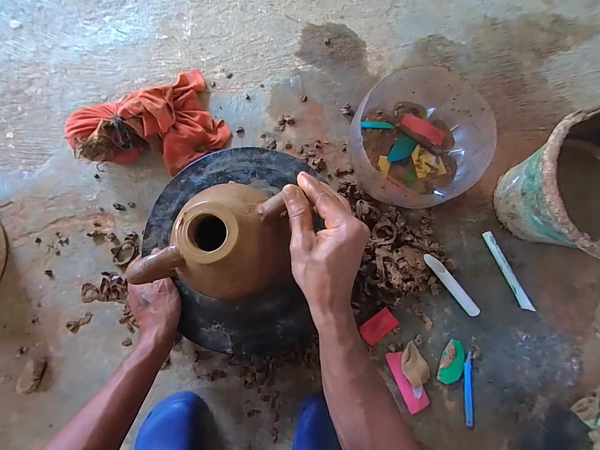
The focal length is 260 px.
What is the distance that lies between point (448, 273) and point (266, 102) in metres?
0.513

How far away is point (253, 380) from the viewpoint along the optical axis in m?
0.474

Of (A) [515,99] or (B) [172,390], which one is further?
(A) [515,99]

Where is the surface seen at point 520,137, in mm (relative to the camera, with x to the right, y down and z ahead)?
(510, -202, 592)

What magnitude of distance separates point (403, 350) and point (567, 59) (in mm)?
799

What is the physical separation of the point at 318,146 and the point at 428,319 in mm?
419

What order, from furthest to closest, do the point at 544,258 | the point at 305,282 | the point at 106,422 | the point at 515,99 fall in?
the point at 515,99 > the point at 544,258 > the point at 106,422 > the point at 305,282

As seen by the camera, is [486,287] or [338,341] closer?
[338,341]

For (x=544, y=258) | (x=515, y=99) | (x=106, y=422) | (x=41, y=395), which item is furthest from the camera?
(x=515, y=99)

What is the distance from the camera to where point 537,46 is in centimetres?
63.1

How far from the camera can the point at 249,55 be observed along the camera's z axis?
0.576 m

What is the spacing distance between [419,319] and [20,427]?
74.9cm

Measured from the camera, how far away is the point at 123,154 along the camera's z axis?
50.8 centimetres

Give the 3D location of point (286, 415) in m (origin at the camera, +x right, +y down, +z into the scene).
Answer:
(-0.025, 0.356, 0.478)

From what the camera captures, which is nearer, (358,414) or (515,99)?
(358,414)

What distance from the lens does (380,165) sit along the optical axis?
0.536 meters

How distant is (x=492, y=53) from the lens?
614mm

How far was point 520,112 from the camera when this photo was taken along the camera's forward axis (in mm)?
595

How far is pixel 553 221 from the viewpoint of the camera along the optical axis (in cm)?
40.8

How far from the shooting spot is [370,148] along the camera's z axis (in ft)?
1.767

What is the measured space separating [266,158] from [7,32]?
2.125 ft

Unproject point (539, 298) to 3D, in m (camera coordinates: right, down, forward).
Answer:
(0.493, 0.152, 0.528)

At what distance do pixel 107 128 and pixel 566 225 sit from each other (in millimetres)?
780
